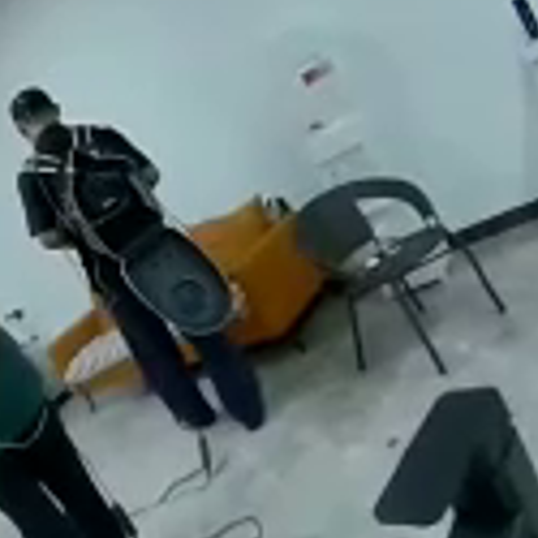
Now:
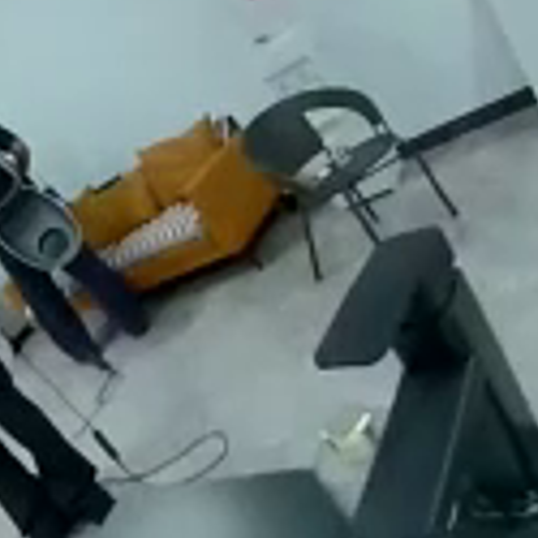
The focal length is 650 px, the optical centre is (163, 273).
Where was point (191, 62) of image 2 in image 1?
[246, 143]
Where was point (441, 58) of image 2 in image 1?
[493, 151]
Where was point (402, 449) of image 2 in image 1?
out of view
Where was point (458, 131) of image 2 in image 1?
[507, 224]
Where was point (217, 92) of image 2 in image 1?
[269, 174]
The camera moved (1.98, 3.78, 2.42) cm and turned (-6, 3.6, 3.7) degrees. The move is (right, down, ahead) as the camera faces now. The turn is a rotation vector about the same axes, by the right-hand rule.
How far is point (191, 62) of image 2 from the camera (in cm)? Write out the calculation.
In image 1: (246, 143)
Lens distortion: small
With the camera's turn undone = (246, 143) rotated by (6, -3.6, -3.7) degrees = (196, 67)
Parallax in x = 196 − 191 = 5 px, too small to triangulate
Depth ≈ 304.2 cm
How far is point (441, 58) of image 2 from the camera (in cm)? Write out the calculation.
In image 1: (493, 151)
Lens distortion: too large to triangulate
Depth ≈ 255.5 cm
